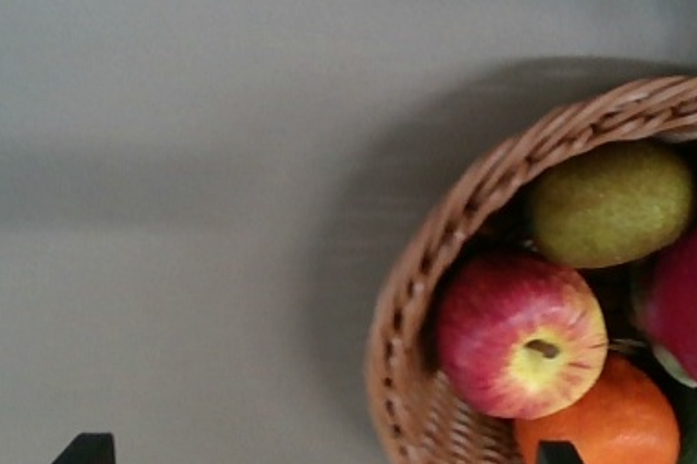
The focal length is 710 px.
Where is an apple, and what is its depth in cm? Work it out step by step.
Location: (521, 342)
Opposite edges: (435, 335), (606, 335)
Apparent size = 606 − 435 = 171 px
True size ≈ 6.9 cm
Distance from the camera = focal length × true size ÷ apparent size = 710 × 6.9 ÷ 171 = 28.6 cm
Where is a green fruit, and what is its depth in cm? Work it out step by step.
Location: (611, 204)
Opposite edges: (531, 224), (693, 184)
Apparent size = √((693 − 531)² + (224 − 184)²) = 167 px
True size ≈ 6.3 cm
Distance from the camera = focal length × true size ÷ apparent size = 710 × 6.3 ÷ 167 = 26.8 cm
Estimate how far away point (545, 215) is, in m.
0.279
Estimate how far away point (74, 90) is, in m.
0.300
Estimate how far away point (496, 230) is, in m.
0.316
